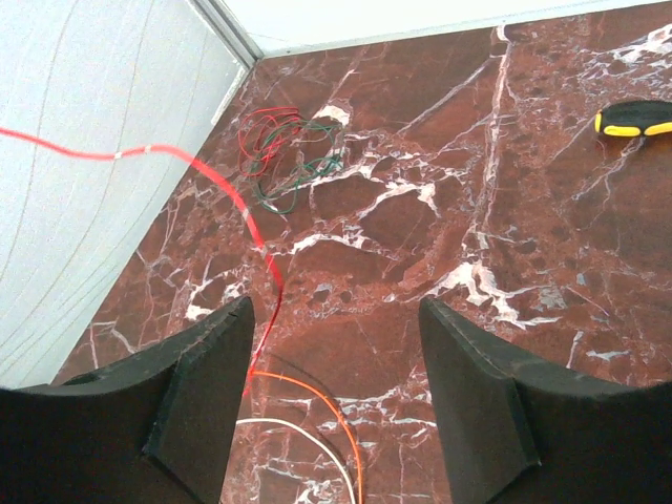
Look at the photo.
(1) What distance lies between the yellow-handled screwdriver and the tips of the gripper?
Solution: 28.9 cm
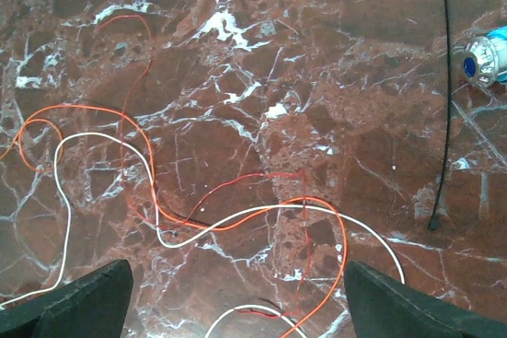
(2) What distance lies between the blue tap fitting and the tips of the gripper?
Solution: 26.4 cm
